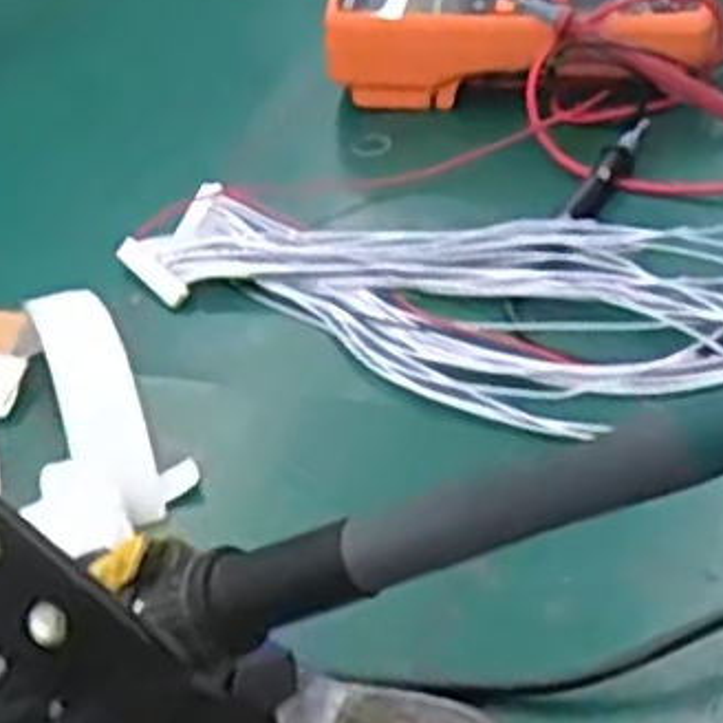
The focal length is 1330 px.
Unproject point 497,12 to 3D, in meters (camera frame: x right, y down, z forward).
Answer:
(0.063, -0.162, 0.601)

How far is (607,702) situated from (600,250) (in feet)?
0.638

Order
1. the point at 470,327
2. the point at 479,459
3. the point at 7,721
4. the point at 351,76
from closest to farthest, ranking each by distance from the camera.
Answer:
the point at 7,721
the point at 479,459
the point at 470,327
the point at 351,76

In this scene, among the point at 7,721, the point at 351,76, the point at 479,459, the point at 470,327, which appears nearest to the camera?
the point at 7,721

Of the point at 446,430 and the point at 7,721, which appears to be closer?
the point at 7,721

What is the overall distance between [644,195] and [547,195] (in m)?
0.043

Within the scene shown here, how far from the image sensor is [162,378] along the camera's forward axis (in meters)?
0.488

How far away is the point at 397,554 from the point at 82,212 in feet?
1.350

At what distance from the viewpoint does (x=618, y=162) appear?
558 millimetres

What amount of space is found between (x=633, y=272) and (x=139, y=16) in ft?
1.458

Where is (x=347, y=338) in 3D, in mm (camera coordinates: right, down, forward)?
(-5, -9, 497)

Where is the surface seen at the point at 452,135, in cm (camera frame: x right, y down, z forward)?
(4.3, -10.6, 61.3)

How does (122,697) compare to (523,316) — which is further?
(523,316)

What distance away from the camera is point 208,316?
0.517 meters

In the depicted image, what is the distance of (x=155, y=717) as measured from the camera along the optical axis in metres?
0.187

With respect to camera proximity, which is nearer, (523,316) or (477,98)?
(523,316)

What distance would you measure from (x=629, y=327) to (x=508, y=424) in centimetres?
6.5

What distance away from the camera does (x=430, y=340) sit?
485mm

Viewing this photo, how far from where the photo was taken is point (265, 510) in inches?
17.48

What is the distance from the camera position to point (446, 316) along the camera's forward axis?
0.498 metres

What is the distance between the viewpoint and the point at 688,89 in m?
0.573

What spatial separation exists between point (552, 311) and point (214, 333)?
5.04 inches

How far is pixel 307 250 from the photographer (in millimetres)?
532
